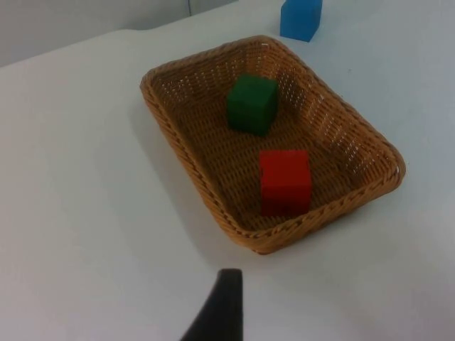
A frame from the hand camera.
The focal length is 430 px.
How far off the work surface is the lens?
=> 15.4 in
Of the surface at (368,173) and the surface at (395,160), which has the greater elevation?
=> the surface at (395,160)
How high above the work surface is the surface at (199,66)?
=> 2.1 in
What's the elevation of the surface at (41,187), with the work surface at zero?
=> 0.0 in
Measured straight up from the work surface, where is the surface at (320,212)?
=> 2.5 in
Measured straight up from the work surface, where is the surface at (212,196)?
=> 2.4 in
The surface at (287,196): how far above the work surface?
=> 1.8 in
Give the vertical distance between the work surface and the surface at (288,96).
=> 1.0 in
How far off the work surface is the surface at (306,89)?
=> 2.0 in
